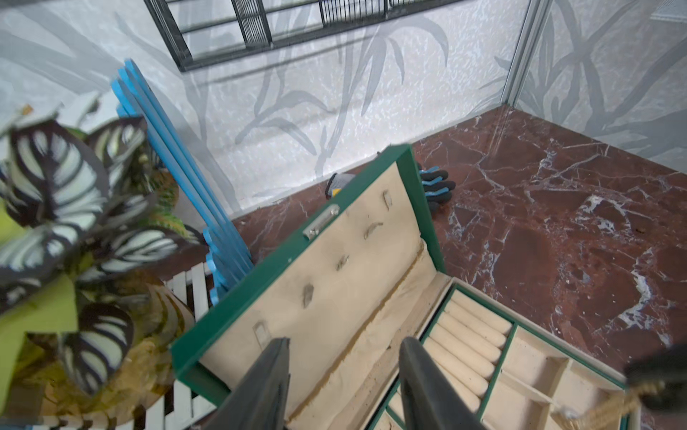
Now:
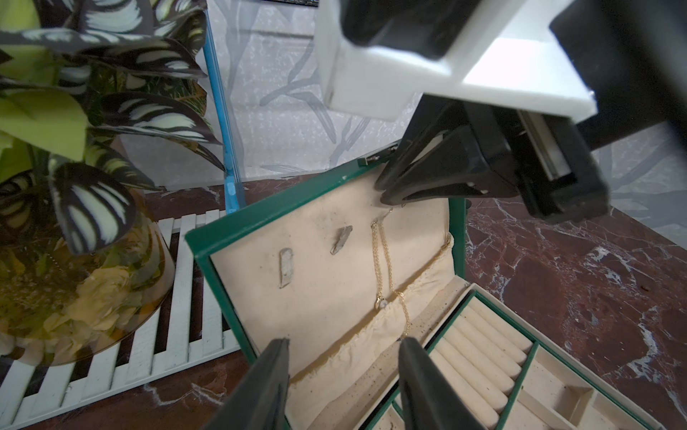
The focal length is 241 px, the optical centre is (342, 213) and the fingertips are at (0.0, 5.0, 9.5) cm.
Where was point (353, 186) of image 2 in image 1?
[306, 252]
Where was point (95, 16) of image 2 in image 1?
[60, 192]
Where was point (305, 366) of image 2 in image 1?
[303, 400]
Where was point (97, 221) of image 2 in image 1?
[104, 354]
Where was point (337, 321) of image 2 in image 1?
[323, 355]
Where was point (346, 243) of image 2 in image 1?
[313, 296]
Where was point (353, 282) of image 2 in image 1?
[331, 319]
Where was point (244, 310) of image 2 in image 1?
[233, 381]
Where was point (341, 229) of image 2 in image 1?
[306, 287]
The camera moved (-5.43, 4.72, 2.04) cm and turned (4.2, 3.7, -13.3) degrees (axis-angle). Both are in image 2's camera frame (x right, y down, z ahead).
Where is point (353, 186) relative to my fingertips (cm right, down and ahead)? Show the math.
Match in image 1: (306, 252)
Lens distortion: small
With the camera's turn undone = (306, 252) rotated by (-4.2, -3.7, 13.3) degrees = (279, 259)
Parallax in x = 279 − 353 = -74 px
Pixels from centre = 279 − 342 = -63 px
Depth = (focal length × move right − pixels from centre × move ahead) / parallax = (241 × (-5.43) − (-63) × 2.04) / (-74) = (-1308.63 − (-128.52)) / (-74) = -1180.11 / (-74) = 15.9 cm
Right of the camera = (x − centre x) × depth / focal length = (353 − 342) × 15.9 / 241 = 0.7 cm
Down from the camera = (y − centre y) × depth / focal length = (186 − 213) × 15.9 / 241 = -1.8 cm
From the fingertips = (right, down, depth) − fingertips = (0.7, -1.8, 15.9) − (0.0, 5.0, 9.5) = (0.7, -6.8, 6.4) cm
Between the fingers? no
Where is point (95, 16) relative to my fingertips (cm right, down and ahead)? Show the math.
Match in image 1: (60, 192)
Lens distortion: small, but non-square pixels can throw off triangulation
Estimated depth ≈ 11.4 cm
Right of the camera ≈ -11.7 cm
Down from the camera ≈ -8.8 cm
From the fingertips = (right, down, depth) − fingertips = (-11.7, -8.8, 11.4) − (0.0, 5.0, 9.5) = (-11.7, -13.8, 1.9) cm
Between the fingers? no
